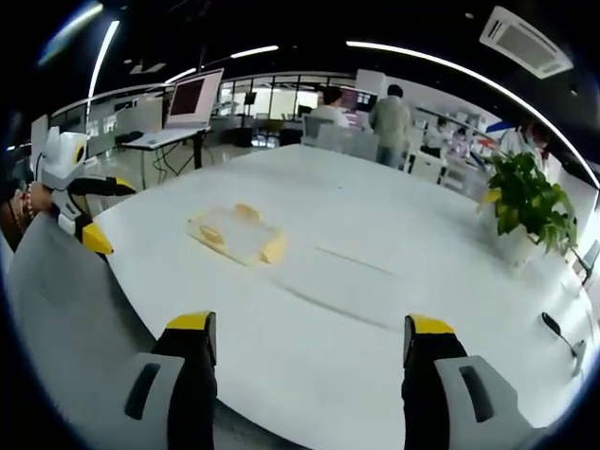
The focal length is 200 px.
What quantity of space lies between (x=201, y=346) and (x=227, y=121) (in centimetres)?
535.5

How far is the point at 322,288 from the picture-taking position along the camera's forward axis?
0.888 feet

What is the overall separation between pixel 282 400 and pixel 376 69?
597.0cm

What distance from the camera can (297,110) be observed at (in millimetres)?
4151

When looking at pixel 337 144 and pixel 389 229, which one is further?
pixel 337 144

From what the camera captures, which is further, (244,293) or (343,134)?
(343,134)

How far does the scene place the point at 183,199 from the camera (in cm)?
45.4

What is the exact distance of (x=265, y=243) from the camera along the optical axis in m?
0.339

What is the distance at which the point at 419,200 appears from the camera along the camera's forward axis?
64.2cm

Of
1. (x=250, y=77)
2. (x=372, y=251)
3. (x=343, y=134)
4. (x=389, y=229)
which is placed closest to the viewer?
(x=372, y=251)

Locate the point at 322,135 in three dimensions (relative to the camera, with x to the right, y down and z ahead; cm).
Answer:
(17.0, -68.8, 141.9)

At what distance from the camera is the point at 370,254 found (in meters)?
0.347

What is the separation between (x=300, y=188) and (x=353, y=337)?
452mm

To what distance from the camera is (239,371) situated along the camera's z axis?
15.7 cm

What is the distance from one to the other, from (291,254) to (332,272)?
0.073 m

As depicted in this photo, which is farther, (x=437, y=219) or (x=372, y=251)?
(x=437, y=219)

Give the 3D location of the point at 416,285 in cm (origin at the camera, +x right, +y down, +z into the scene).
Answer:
(19.4, 10.1, 28.4)

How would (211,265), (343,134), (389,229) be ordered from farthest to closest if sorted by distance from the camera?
(343,134) > (389,229) > (211,265)

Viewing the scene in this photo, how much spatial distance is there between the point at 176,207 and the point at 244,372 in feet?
1.336

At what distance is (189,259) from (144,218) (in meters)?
0.209

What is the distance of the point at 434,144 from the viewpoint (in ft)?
11.337

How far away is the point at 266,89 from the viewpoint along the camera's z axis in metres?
4.167

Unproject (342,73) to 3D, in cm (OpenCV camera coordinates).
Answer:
(105.2, -388.8, 397.5)
